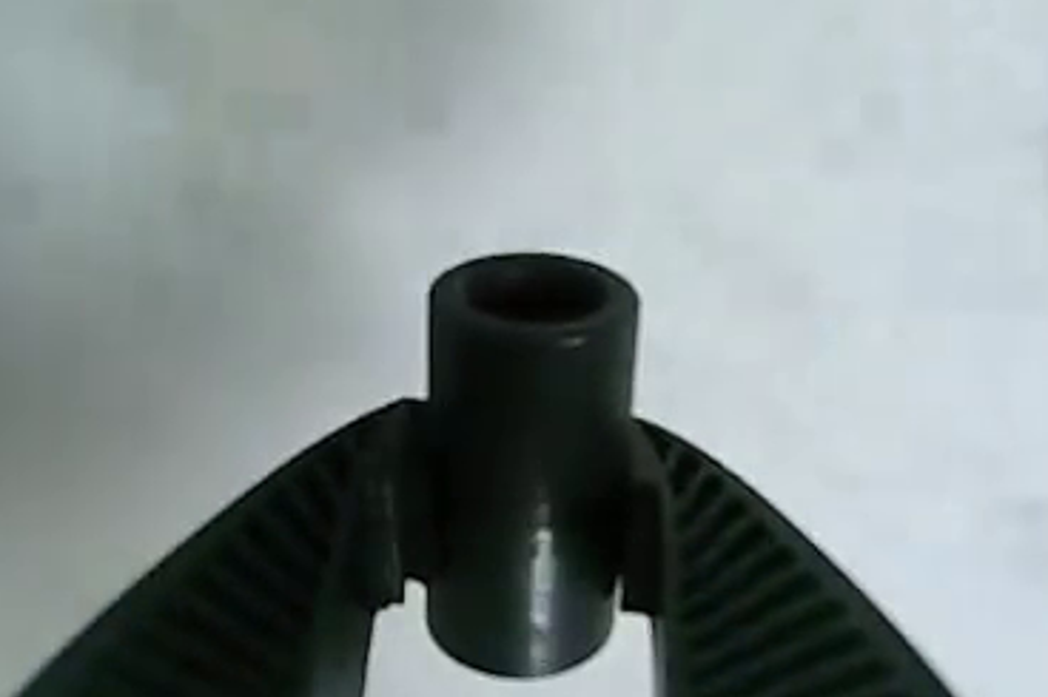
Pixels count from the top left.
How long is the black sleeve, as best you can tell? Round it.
0.04 meters.

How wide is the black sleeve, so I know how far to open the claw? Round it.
0.02 meters.

